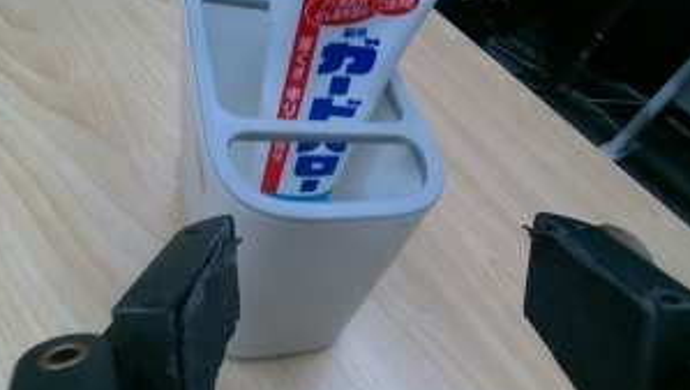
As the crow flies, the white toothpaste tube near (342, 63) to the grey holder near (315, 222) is 6.3 cm.
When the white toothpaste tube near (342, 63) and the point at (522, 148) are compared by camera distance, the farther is the point at (522, 148).
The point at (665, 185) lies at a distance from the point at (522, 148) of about 159.9 cm.
